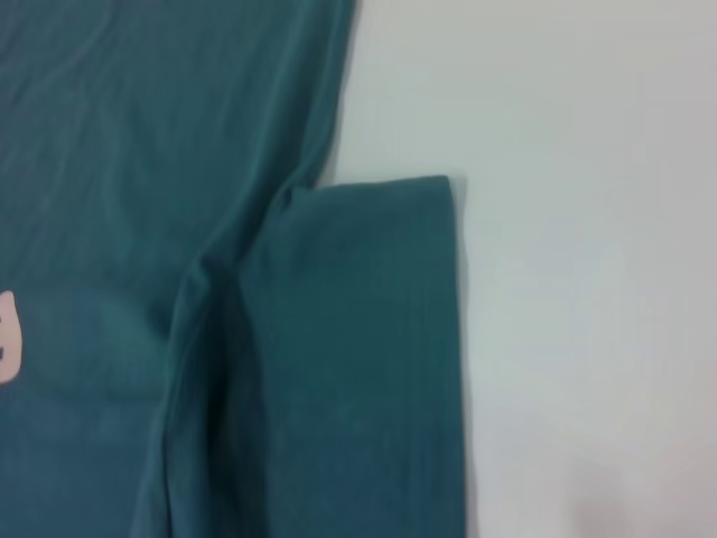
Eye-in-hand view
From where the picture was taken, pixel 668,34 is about 28.1 cm away.
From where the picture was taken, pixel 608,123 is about 27.4 cm away.
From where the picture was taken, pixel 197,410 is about 27.5 cm away.
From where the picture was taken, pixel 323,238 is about 30.0 cm away.
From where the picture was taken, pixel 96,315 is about 33.5 cm away.
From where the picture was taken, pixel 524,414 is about 24.2 cm away.
